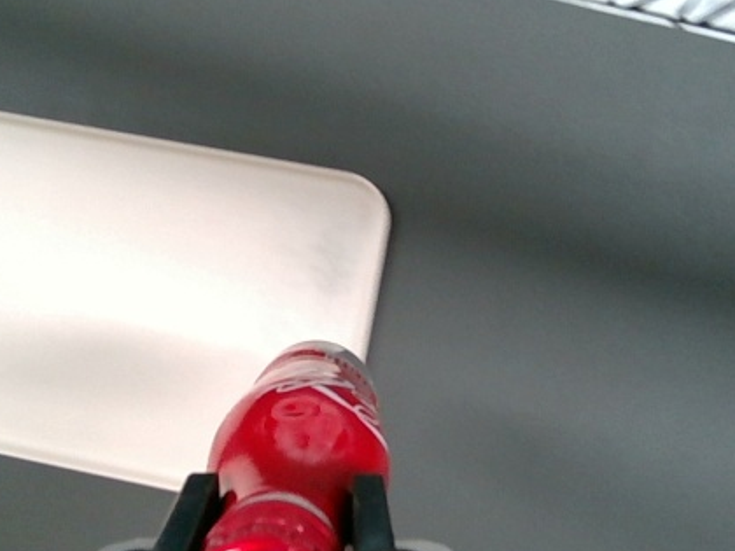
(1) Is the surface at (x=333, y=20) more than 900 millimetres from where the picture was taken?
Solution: Nope
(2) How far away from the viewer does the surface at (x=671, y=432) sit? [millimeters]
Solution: From the viewpoint of this photo, the surface at (x=671, y=432) is 530 millimetres away.
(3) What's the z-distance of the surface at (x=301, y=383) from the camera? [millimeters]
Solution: The surface at (x=301, y=383) has a depth from the camera of 182 millimetres.
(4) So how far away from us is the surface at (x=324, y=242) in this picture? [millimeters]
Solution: The surface at (x=324, y=242) sits 526 millimetres from the camera.
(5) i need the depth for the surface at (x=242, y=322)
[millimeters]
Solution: Looking through the camera, the surface at (x=242, y=322) is about 523 millimetres away.
